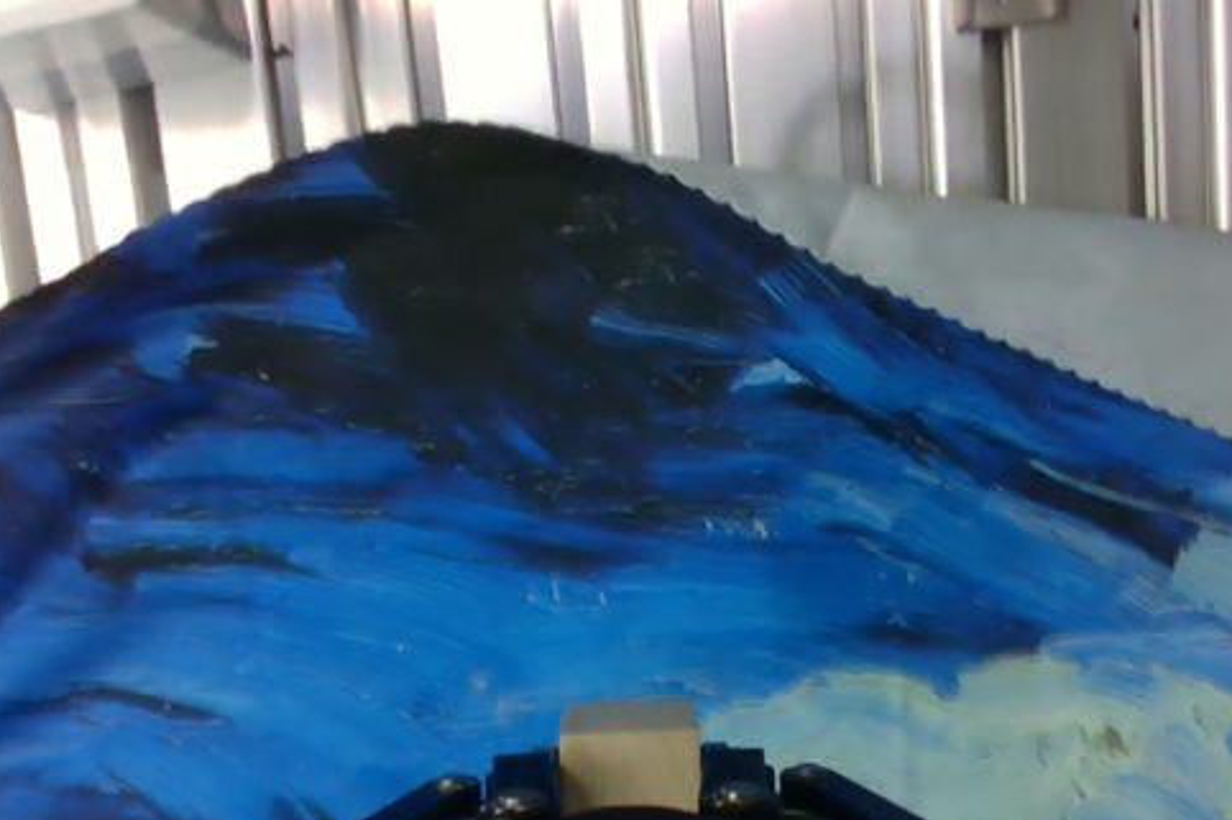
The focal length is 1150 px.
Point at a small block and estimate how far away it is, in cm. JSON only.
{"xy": [630, 749], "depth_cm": 14.1}
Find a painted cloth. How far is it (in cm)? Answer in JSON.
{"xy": [463, 512], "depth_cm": 33.9}
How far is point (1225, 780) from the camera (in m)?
0.35
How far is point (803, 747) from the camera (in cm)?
35.1
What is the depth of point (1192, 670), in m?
0.35
